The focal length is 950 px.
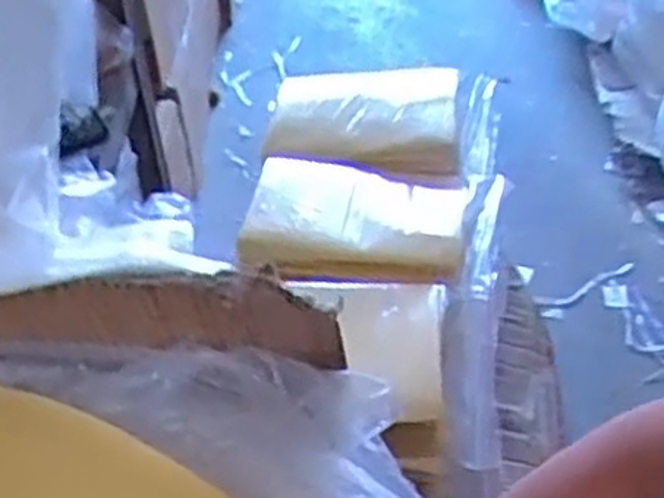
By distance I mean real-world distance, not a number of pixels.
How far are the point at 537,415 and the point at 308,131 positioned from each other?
1.293 ft

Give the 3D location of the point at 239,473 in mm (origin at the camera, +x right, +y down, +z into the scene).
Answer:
(-53, 130, 548)

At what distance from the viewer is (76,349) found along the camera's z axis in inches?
23.49

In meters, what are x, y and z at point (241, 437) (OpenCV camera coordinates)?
(-0.054, 0.112, 0.565)

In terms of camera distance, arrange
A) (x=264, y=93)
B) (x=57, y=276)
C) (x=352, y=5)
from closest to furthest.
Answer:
1. (x=57, y=276)
2. (x=264, y=93)
3. (x=352, y=5)

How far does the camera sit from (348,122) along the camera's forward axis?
101.9 cm

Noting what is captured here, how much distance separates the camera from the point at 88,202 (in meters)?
0.655

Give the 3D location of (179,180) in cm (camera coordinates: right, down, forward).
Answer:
(-23.3, -10.4, 144.4)

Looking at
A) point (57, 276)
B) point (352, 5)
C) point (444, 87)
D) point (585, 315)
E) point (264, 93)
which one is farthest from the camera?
point (352, 5)

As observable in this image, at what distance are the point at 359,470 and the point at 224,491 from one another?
0.259ft

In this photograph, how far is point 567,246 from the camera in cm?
142.3

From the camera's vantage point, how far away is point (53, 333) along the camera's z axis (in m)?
0.587

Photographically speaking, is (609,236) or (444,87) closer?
(444,87)

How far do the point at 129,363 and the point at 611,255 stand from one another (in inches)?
38.86

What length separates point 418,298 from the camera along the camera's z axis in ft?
2.664

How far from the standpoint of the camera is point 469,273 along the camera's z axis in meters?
0.832

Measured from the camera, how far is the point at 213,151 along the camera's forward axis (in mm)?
1551

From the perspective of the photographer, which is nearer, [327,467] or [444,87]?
[327,467]

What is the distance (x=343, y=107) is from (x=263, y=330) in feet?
1.756

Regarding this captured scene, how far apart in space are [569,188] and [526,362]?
1.755ft

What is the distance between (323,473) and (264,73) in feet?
4.618

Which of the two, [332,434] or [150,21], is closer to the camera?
[332,434]

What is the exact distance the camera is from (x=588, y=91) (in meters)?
1.680
